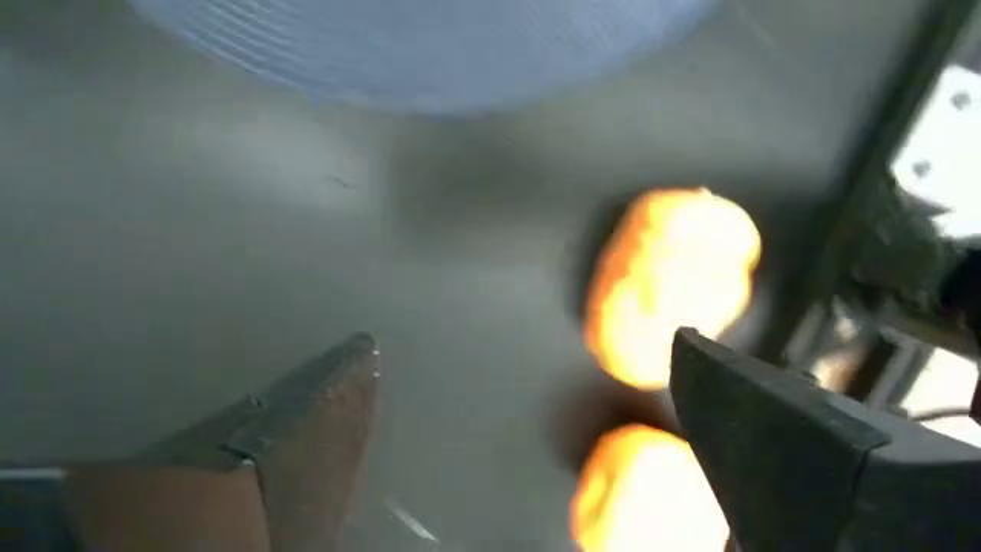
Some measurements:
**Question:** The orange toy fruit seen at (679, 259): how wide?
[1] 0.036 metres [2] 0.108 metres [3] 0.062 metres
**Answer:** 3

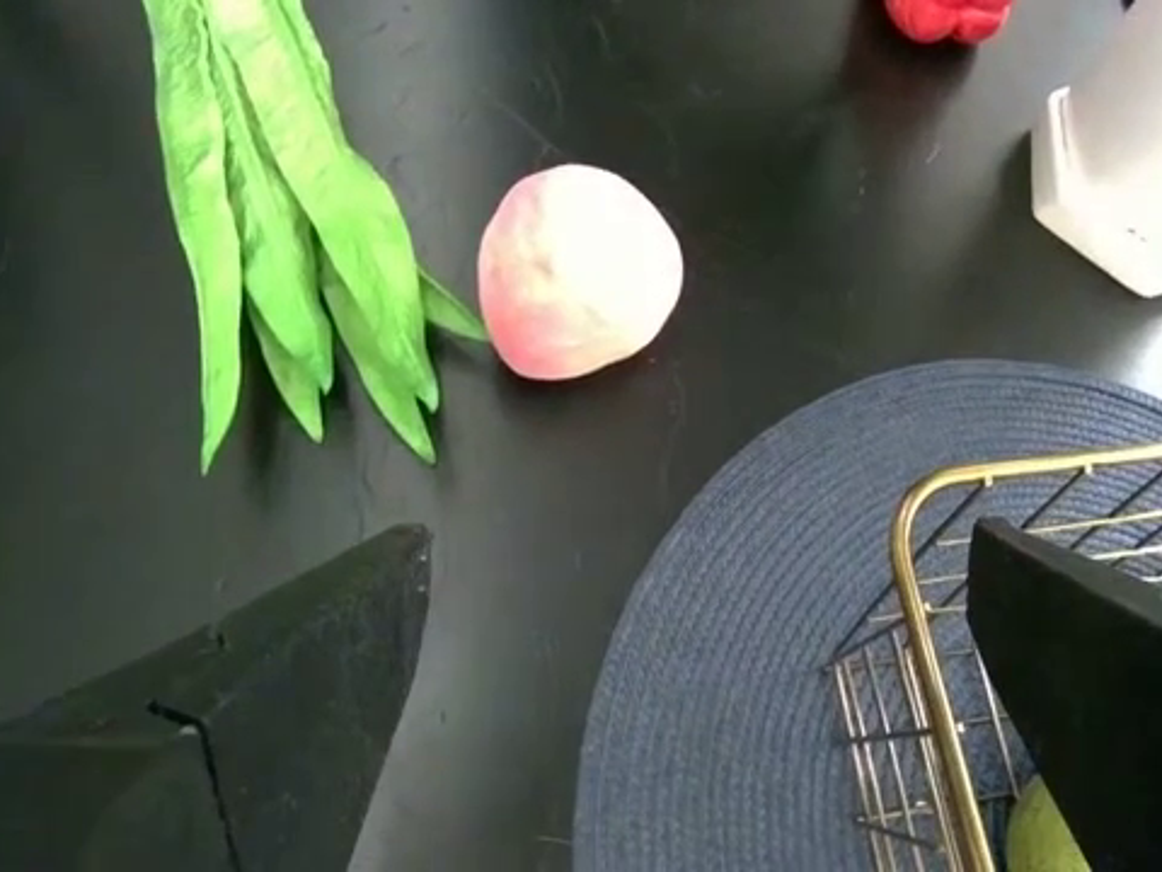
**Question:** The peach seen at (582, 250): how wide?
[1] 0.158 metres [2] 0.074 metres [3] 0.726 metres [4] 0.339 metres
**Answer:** 2

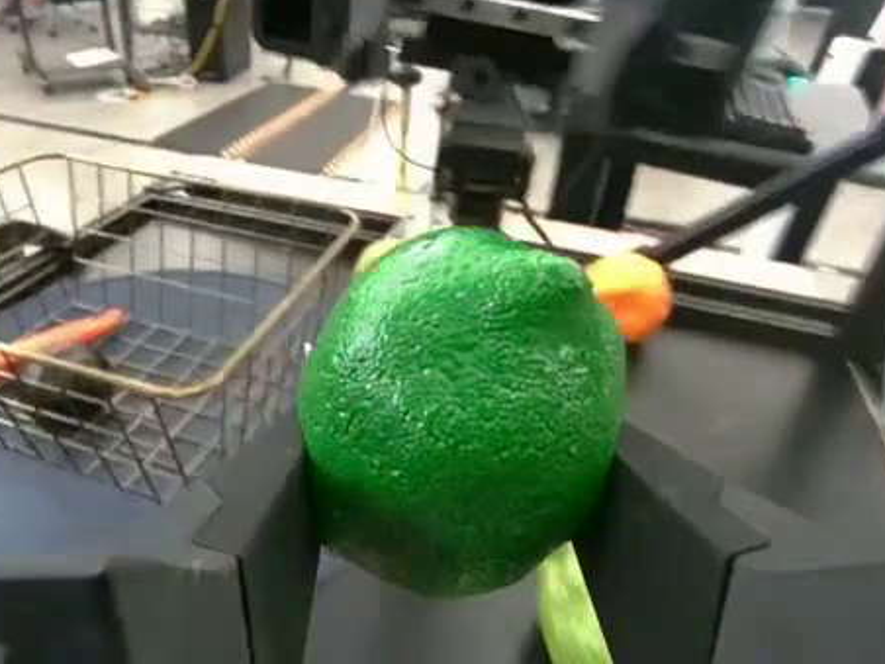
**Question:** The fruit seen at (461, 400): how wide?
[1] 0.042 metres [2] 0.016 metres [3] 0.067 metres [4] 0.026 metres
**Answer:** 1

